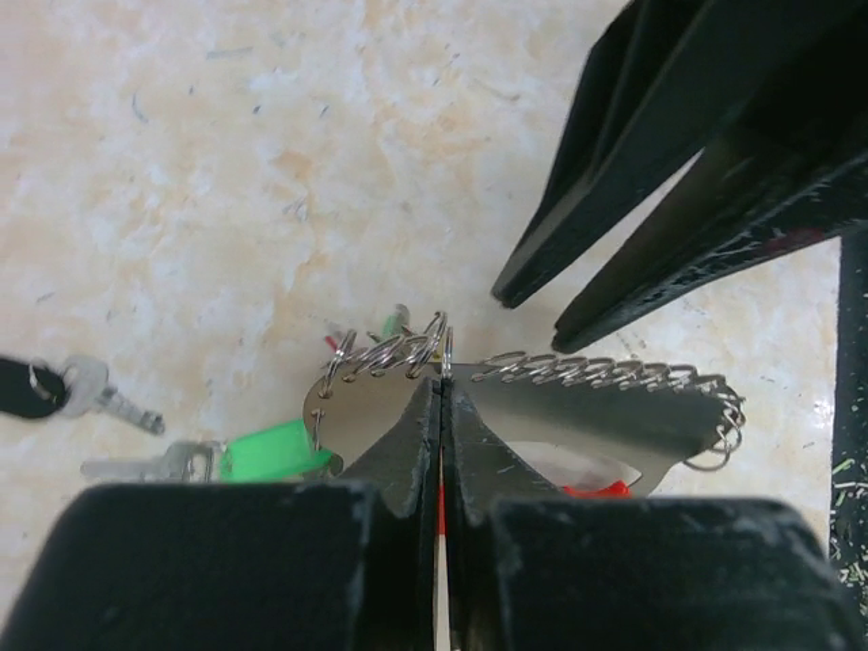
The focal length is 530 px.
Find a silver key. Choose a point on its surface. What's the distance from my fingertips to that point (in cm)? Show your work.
Where the fingertips would meet: pixel (444, 394), depth ≈ 14.9 cm
Silver key: pixel (176, 467), depth ≈ 21.8 cm
Ahead = object depth - fingertip depth = 21.8 - 14.9 = 6.9 cm
Right of the fingertips ≈ -11.0 cm
Down from the fingertips ≈ 3.9 cm
Total distance = sqrt(ahead^2 + right^2 + down^2) = sqrt(6.9^2 + (-11.0)^2 + 3.9^2) = 13.6 cm
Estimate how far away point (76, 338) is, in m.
0.231
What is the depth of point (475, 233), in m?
0.256
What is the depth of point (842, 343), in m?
0.269
